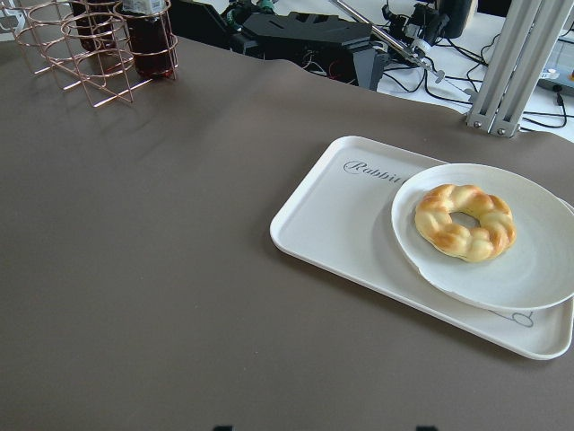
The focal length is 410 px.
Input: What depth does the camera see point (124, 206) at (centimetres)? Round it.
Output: Roughly 50cm from the viewpoint.
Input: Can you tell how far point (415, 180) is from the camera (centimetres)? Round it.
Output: Approximately 49cm.
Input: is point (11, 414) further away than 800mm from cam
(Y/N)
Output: N
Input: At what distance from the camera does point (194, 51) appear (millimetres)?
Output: About 769mm from the camera.
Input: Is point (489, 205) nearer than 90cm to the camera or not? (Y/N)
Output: Y
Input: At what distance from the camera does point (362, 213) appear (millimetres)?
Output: I'd say 486mm.
